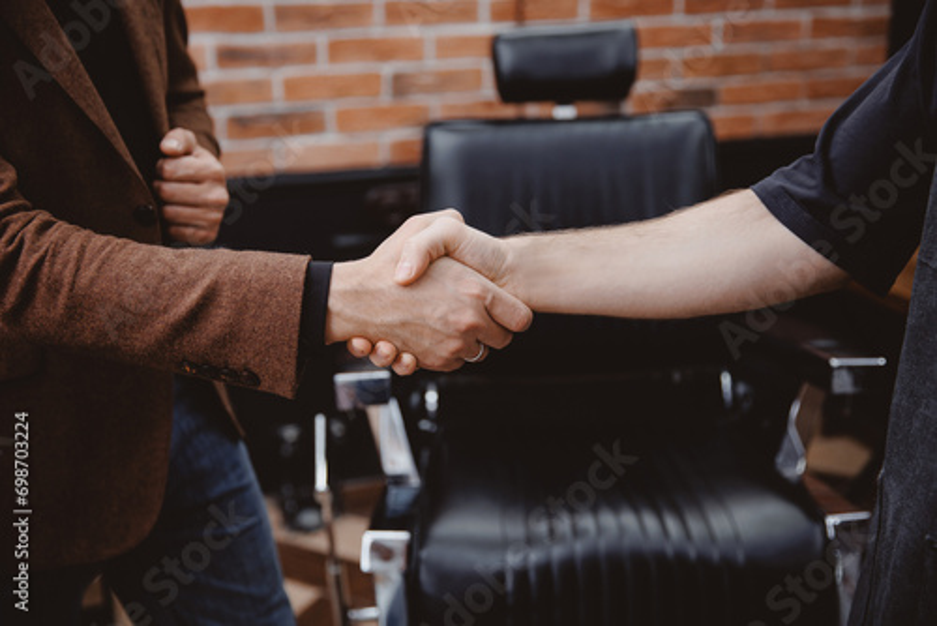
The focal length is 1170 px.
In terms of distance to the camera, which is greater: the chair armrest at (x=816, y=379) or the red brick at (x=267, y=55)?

The red brick, it's more distant.

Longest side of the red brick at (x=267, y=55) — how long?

close to 8.2 in

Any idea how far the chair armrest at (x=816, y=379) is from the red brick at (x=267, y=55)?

Just about 52.1 in.

